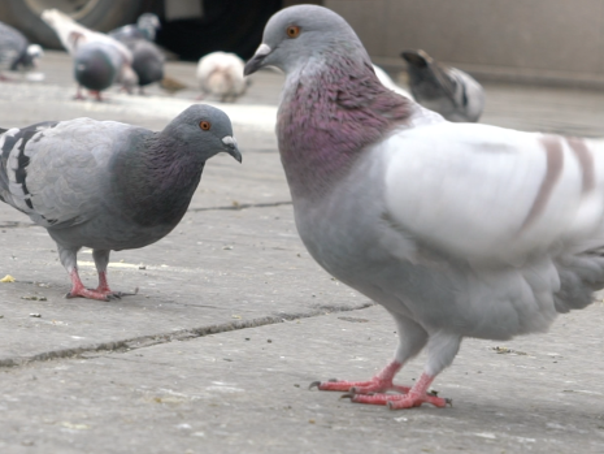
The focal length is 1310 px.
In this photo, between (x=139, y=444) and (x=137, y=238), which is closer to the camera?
(x=139, y=444)

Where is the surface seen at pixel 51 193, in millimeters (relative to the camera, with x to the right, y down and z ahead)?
(-657, -89, 3438)

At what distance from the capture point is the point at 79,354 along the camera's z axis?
2643 millimetres

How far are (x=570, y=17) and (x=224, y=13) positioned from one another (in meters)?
4.82

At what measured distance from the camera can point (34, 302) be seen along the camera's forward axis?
3178mm

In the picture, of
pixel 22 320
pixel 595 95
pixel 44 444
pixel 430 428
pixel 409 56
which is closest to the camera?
pixel 44 444

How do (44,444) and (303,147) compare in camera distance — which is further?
(303,147)

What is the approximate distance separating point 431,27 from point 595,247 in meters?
15.0

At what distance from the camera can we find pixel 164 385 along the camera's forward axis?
7.99 ft

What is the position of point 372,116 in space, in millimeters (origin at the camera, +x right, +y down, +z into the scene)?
(134, -211, 2502)

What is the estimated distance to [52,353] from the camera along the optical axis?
259 cm

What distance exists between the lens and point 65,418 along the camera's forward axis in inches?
84.8

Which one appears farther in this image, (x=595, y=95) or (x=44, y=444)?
(x=595, y=95)

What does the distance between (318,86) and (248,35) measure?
12.0 meters

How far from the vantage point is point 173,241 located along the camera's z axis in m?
4.26

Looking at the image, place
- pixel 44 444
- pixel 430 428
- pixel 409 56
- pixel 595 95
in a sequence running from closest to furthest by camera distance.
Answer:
pixel 44 444 < pixel 430 428 < pixel 409 56 < pixel 595 95

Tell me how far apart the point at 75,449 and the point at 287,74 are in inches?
38.0

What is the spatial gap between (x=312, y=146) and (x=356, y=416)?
1.68 feet

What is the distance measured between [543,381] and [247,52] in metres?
11.9

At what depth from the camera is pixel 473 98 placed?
778 cm

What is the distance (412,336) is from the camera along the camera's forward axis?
8.76 ft

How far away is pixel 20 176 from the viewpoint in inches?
141

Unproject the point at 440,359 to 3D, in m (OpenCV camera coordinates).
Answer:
(0.27, 0.26, 2.55)
